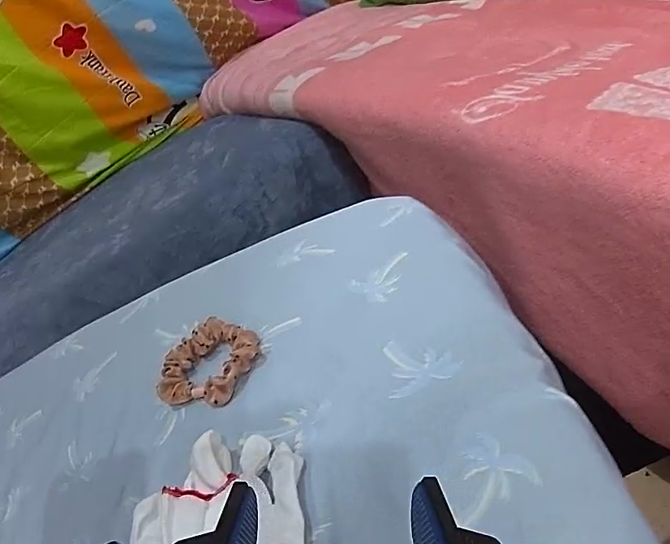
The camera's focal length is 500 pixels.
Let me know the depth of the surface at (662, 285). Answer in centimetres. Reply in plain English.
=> Along the camera's viewing axis, the surface at (662, 285) is 31.1 cm out.
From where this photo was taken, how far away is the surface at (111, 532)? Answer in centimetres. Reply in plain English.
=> From the viewpoint of this photo, the surface at (111, 532) is 25.8 cm away.
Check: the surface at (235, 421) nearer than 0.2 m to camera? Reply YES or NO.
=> NO
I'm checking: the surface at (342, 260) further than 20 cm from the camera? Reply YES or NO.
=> YES
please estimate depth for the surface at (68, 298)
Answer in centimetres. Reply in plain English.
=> The camera is separated from the surface at (68, 298) by 59.2 cm.
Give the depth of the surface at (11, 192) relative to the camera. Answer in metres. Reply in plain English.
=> In camera coordinates, the surface at (11, 192) has a depth of 0.799 m.
